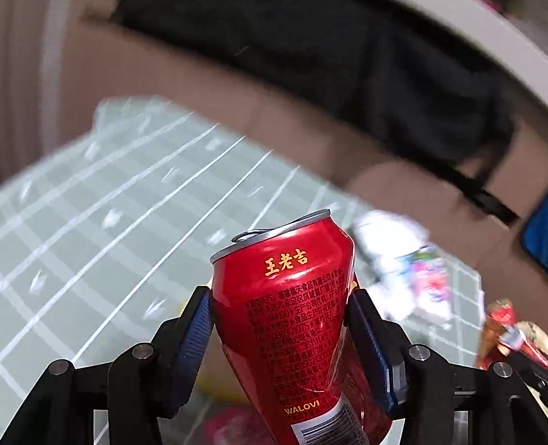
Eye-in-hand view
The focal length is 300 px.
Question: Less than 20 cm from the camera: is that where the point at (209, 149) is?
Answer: Nope

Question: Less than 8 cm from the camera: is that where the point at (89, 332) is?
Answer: Nope

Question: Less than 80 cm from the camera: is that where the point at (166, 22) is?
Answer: Yep

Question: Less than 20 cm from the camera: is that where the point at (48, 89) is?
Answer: Nope

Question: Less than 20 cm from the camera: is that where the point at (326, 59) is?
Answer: Nope

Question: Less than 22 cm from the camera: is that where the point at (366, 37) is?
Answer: Nope

